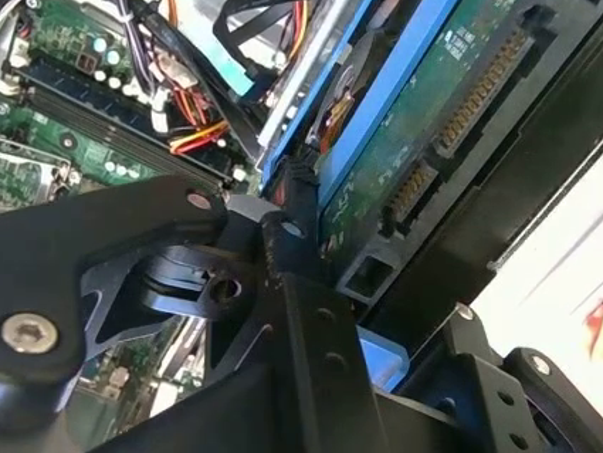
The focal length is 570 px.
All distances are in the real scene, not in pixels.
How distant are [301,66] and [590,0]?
0.131m

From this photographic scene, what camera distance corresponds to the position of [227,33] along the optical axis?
0.202 metres

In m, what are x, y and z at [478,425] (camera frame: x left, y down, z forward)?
(-0.027, 0.030, 0.083)

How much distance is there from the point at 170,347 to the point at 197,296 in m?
0.272

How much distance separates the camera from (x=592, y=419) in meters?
0.103

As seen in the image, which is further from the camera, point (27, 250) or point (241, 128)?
point (241, 128)

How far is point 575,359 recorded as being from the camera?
45.6 cm

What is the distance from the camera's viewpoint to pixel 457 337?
11.0 cm

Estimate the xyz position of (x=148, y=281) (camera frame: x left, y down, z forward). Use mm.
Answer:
(28, 10, 102)

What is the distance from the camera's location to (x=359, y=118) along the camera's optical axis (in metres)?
0.143

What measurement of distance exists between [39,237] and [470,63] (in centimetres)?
7.9

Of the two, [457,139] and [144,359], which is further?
[144,359]

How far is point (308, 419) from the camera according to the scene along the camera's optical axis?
6.7cm

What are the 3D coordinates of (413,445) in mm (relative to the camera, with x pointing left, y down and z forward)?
(-16, 32, 81)

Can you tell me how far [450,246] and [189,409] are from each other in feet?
0.212

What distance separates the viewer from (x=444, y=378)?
0.338ft

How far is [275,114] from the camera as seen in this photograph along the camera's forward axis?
220 millimetres

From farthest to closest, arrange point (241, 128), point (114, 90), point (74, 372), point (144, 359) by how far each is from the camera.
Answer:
1. point (144, 359)
2. point (114, 90)
3. point (241, 128)
4. point (74, 372)

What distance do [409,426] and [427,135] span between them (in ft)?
0.178

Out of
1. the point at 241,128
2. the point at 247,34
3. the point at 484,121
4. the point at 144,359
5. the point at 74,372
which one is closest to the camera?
the point at 74,372

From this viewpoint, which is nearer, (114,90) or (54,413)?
(54,413)

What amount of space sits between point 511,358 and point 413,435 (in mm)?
43

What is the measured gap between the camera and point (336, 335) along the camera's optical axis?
86mm
